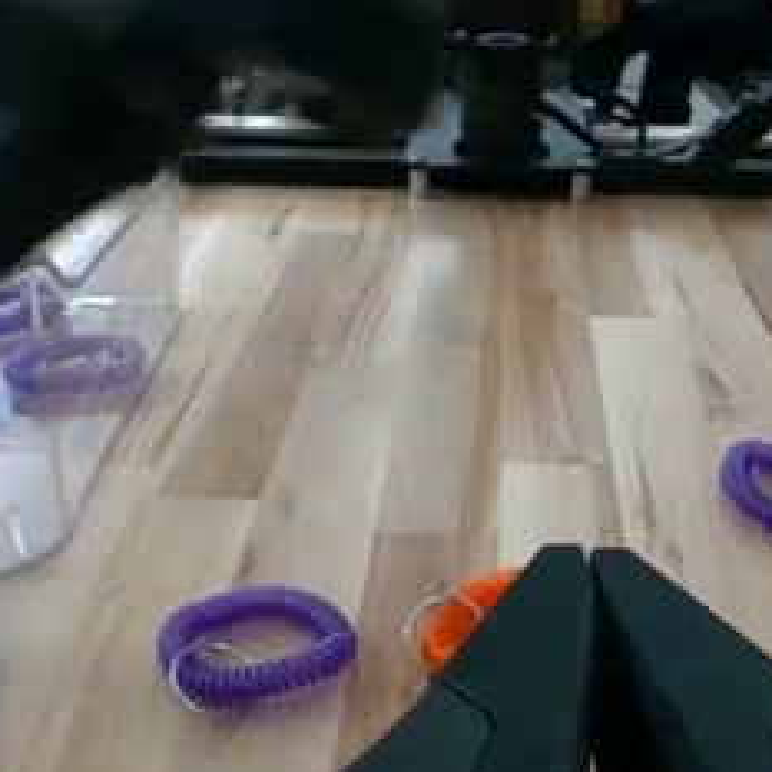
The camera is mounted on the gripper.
Query: Looking at the gripper camera image, is the purple coil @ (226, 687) wider than 23 millimetres? Write 1 for yes and 0 for no.
Result: 1
Query: which way should the purple coil move sideways to be horizontally centered in the image? one word please.
Result: right
